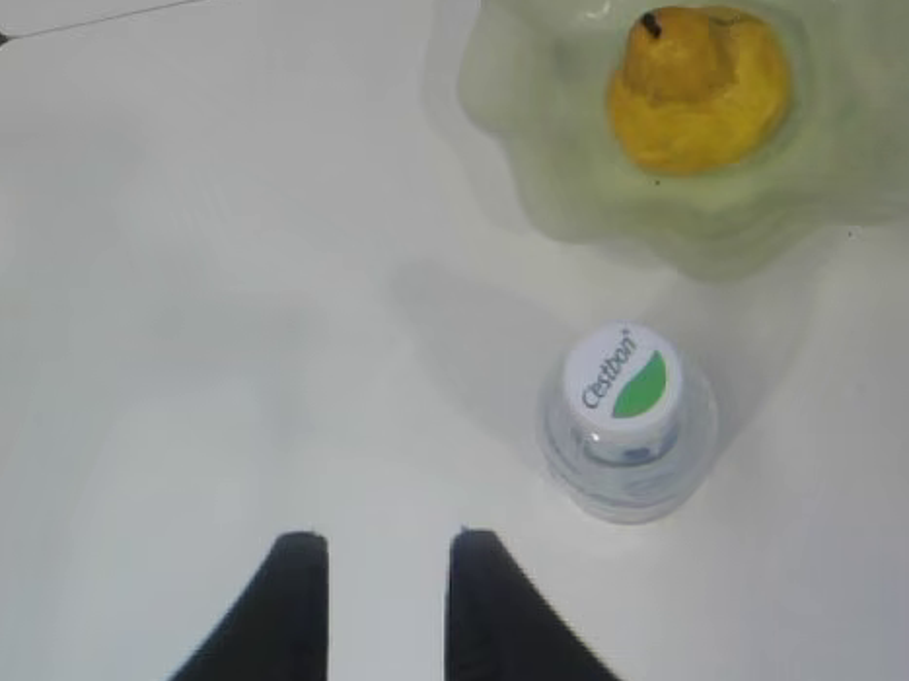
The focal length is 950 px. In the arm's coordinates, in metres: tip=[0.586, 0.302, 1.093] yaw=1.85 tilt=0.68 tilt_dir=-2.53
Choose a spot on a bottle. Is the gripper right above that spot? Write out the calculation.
Bottle: pixel (623, 403)
Going straight down, the gripper lands at: (562, 612)
Error right in the image: about 0.031 m
Error up in the image: about 0.054 m
Image right, in the arm's axes = (cos(yaw), sin(yaw)) = (cos(1.85), sin(1.85)) = (-0.276, 0.961)
Image up, in the arm's axes = (-sin(yaw), cos(yaw)) = (-0.961, -0.276)
Move = error right * image right + error up * image up = 0.031 * (-0.276, 0.961) + 0.054 * (-0.961, -0.276) = (-0.060, 0.015) m
Target = tip + move = (0.586, 0.302) + (-0.060, 0.015) = (0.526, 0.317) m
Length of the move = sqrt((-0.060)^2 + 0.015^2) = 0.062 m
Lined up (within 0.02 m)? 0.062 >= 0.02, so no
